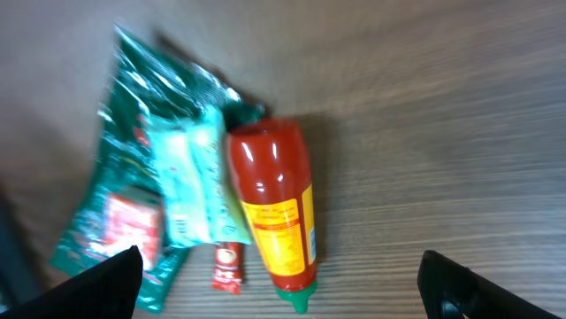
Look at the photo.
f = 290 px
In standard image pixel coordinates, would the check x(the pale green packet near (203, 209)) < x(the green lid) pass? yes
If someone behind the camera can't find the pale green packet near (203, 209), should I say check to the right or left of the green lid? left
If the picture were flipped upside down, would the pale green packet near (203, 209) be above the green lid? no
